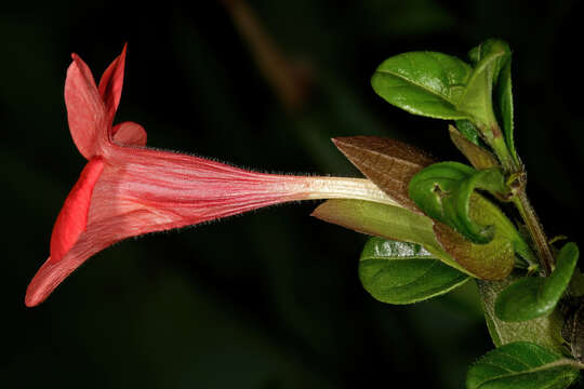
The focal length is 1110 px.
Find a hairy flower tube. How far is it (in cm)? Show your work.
Position in the image: (151, 184)
Edge pixels: (77, 184), (395, 203)
Span in pixels = sqrt((395 - 77)^2 + (203 - 184)^2) = 319 px
Actual span ≈ 3.9 cm
Depth = focal length * actual span / span in pixels = 1110 * 3.9 / 319 = 13.6 cm
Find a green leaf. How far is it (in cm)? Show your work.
Position in the image: (384, 224)
Edge pixels: (320, 204), (470, 273)
Span in pixels = sqrt((470 - 320)^2 + (273 - 204)^2) = 165 px
Actual span ≈ 1.9 cm
Depth = focal length * actual span / span in pixels = 1110 * 1.9 / 165 = 12.8 cm
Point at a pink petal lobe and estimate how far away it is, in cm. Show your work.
Position in the image: (75, 212)
Edge pixels: (52, 263), (97, 157)
Span in pixels = sqrt((97 - 52)^2 + (263 - 157)^2) = 115 px
Actual span ≈ 1.3 cm
Depth = focal length * actual span / span in pixels = 1110 * 1.3 / 115 = 12.5 cm
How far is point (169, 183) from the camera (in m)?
0.136
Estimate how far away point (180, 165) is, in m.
0.137
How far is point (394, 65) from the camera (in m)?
0.126
